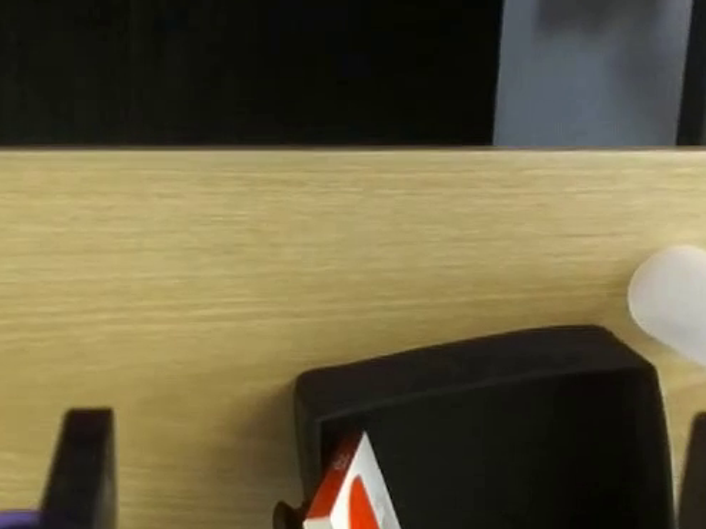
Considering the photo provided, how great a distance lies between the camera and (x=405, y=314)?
1.829 feet

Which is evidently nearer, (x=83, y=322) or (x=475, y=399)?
(x=83, y=322)

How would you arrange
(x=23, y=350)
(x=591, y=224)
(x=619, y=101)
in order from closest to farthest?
(x=23, y=350) < (x=591, y=224) < (x=619, y=101)

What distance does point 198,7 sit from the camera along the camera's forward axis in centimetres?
126.7

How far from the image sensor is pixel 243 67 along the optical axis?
1291 mm

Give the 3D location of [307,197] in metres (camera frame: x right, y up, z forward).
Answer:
(-0.024, 0.034, 0.537)

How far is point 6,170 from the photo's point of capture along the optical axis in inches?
20.06

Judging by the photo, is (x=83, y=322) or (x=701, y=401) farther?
(x=701, y=401)

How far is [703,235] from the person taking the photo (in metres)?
0.573

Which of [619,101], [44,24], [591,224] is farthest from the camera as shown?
[44,24]

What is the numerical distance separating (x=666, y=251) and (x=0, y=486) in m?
0.371

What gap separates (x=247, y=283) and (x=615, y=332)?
197mm

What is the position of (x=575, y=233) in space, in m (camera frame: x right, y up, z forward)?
(0.113, 0.015, 0.562)

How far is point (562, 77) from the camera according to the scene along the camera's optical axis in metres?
1.097

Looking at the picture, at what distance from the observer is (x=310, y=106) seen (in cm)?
131.2

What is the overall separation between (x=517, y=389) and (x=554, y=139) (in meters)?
0.595

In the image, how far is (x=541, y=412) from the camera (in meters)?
0.574

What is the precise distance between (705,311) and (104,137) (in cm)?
93.4

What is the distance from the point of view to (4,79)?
1.244 meters

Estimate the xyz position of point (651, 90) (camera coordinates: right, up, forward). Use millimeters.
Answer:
(233, 137, 883)

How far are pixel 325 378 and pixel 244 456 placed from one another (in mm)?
69

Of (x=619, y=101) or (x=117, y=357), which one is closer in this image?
(x=117, y=357)

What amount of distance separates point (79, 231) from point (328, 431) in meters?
0.164
